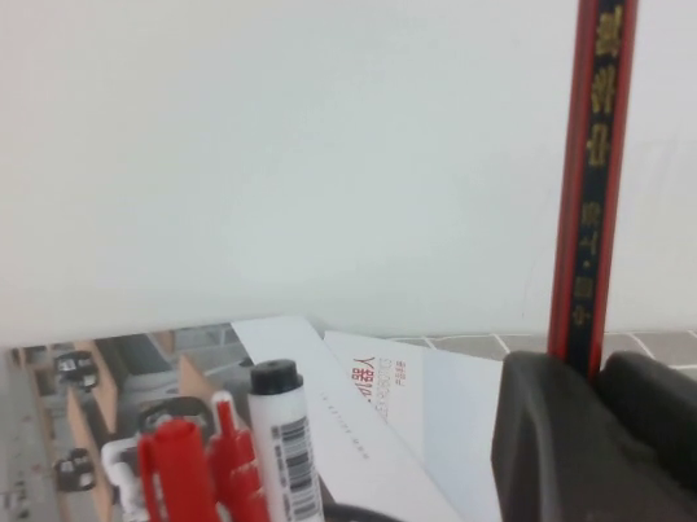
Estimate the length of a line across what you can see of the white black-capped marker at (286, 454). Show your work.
Actual span ≈ 1.5 cm
Edges: (258, 459), (312, 450)
Apparent span = √((312 − 258)² + (459 − 450)²) = 55 px
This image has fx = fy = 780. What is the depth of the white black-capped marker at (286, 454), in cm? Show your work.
Distance = focal length × actual span ÷ apparent span = 780 × 1.5 ÷ 55 = 21.3 cm
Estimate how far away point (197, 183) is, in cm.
43.3
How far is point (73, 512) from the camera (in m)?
0.33
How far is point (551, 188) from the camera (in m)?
0.47
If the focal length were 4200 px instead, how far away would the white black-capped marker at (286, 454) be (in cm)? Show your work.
Distance = focal length × actual span ÷ apparent span = 4200 × 1.5 ÷ 55 = 114.5 cm
